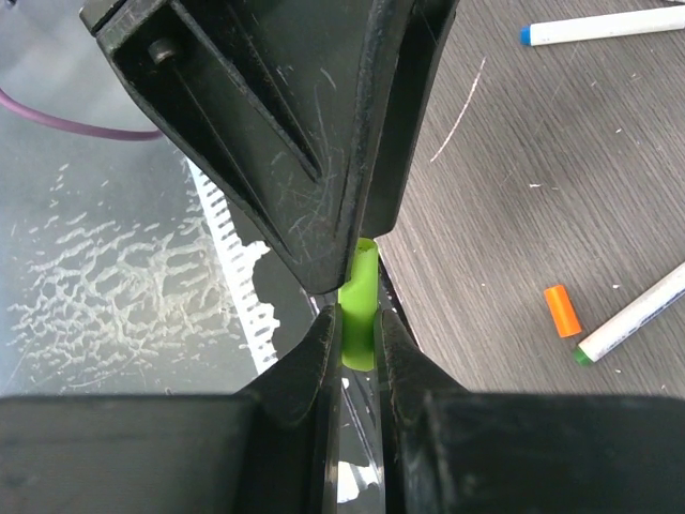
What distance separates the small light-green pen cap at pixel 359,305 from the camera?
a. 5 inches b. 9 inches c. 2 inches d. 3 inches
a
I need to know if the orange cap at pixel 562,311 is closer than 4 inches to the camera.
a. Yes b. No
b
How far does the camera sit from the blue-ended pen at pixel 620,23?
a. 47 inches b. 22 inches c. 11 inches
c
